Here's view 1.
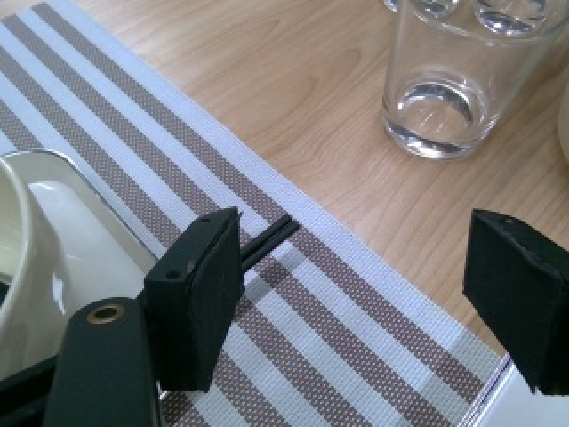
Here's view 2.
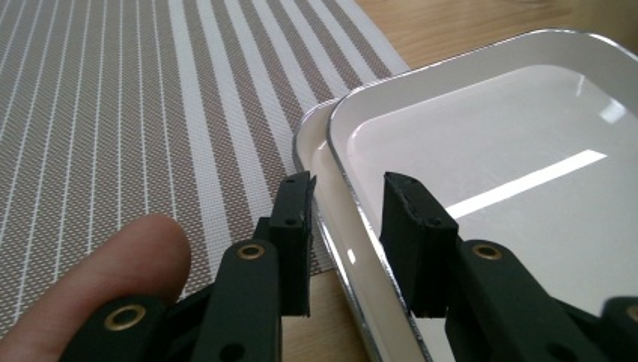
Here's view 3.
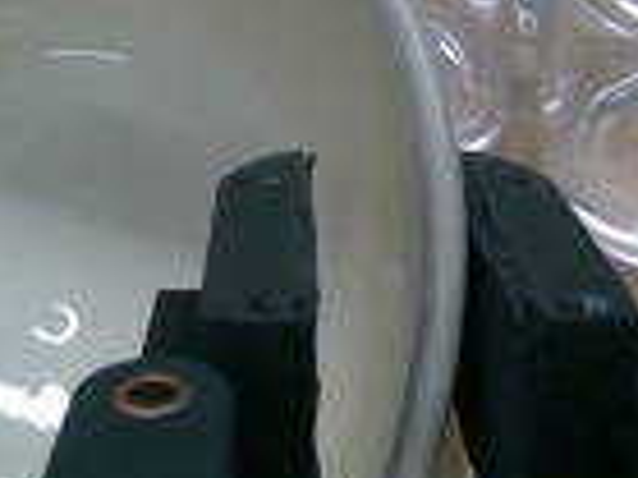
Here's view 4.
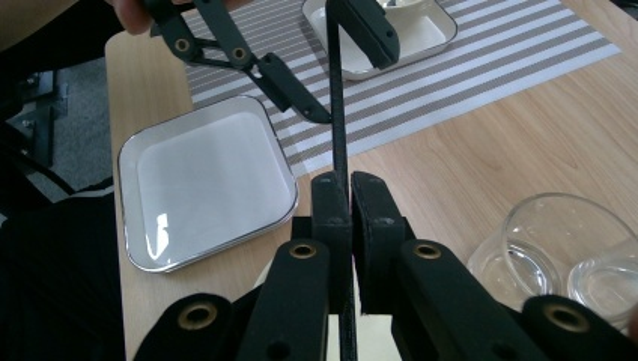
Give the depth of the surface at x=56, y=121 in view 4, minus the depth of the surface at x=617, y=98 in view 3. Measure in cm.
107.4 cm
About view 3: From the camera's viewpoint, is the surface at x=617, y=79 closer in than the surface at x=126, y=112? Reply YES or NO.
NO
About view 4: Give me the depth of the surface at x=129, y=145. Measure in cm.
approx. 32.6 cm
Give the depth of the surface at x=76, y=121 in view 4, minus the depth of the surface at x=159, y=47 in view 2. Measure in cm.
102.2 cm
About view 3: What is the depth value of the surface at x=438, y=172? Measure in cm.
approx. 8.5 cm
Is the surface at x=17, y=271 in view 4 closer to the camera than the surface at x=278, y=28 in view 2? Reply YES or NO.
NO
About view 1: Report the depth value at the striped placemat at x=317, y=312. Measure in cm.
approx. 17.7 cm
